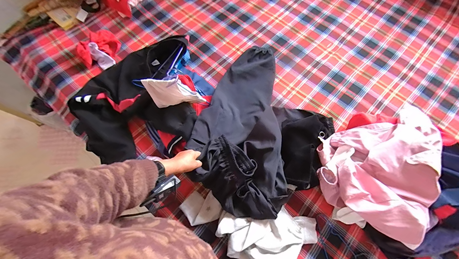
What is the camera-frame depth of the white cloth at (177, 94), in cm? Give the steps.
Opposite edges: (140, 80), (206, 101)
Real size parallel to the image plane ~ 25.2 cm
Size in the image = sqrt((206 - 140)**2 + (101 - 80)**2) = 69 px
Focal length ~ 190 px
Distance = focal length * real size / size in the image = 190 * 25.2 / 69 = 69.4 cm
